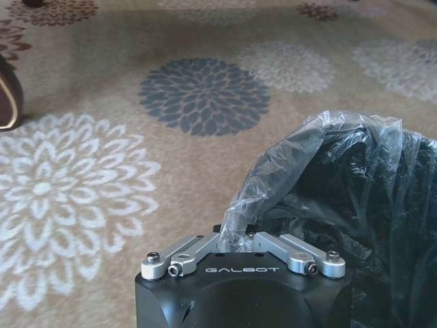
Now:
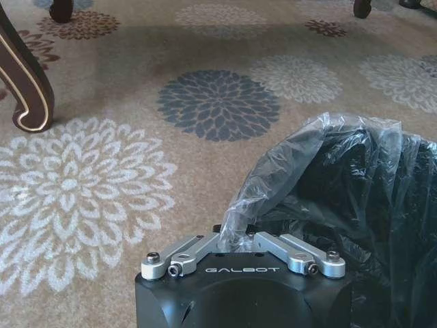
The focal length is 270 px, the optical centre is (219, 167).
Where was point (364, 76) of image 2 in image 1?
[358, 62]
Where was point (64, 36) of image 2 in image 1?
[36, 22]
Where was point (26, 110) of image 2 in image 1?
out of view
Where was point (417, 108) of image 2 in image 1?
[412, 96]
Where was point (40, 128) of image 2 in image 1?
[9, 126]
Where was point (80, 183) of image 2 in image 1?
[54, 187]
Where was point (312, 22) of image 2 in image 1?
[303, 6]
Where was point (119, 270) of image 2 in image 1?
[97, 283]
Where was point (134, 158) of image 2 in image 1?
[113, 157]
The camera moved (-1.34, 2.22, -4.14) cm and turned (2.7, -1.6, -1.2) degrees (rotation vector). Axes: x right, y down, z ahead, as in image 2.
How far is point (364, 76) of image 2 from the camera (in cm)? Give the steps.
Match in image 1: (358, 62)
Lens distortion: small
Without the rotation = (358, 62) rotated by (-2.7, 1.6, 1.2) degrees = (367, 78)
Disparity in x = 367 − 364 = 3 px, too small to triangulate
Depth ≈ 102.9 cm
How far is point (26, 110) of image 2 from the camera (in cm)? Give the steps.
Match in image 1: out of view, so can't triangulate
Depth ≈ 62.1 cm
